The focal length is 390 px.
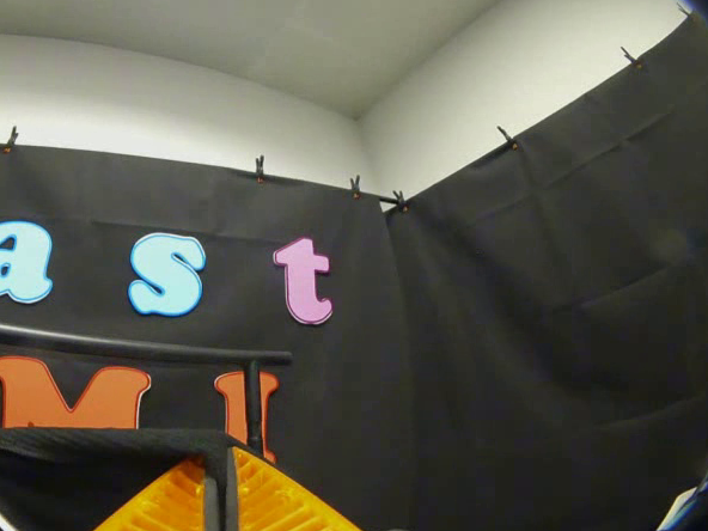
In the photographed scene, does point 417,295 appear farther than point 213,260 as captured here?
Yes

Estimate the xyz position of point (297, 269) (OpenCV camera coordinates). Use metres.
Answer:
(-0.167, 0.014, 1.123)

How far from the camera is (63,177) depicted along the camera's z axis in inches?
32.43

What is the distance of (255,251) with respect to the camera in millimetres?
1071

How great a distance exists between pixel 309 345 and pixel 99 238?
656 millimetres

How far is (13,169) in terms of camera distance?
73.1 centimetres

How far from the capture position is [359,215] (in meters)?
1.397

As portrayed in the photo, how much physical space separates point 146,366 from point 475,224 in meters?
1.102

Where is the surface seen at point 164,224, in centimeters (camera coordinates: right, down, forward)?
(-51.3, -13.2, 94.9)

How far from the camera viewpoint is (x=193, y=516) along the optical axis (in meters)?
0.080

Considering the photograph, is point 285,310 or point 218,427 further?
point 285,310

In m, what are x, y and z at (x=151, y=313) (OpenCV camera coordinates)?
(-0.481, 0.137, 0.820)

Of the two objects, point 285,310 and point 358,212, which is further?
point 358,212

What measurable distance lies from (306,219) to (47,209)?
803 millimetres

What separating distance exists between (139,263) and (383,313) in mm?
758

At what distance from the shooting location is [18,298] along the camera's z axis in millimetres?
630

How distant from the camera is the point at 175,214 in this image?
98.1 centimetres

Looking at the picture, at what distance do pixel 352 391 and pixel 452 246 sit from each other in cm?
62.2

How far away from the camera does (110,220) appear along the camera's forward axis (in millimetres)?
858

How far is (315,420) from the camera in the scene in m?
0.941

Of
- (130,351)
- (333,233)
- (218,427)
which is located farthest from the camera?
(333,233)

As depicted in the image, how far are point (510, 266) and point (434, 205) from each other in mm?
421

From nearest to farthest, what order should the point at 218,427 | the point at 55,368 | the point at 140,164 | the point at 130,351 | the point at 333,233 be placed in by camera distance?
the point at 130,351 < the point at 55,368 < the point at 218,427 < the point at 140,164 < the point at 333,233
